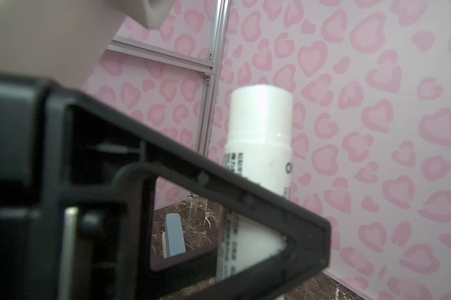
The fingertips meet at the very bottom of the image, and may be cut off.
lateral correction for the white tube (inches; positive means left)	-0.4
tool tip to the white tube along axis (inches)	0.3
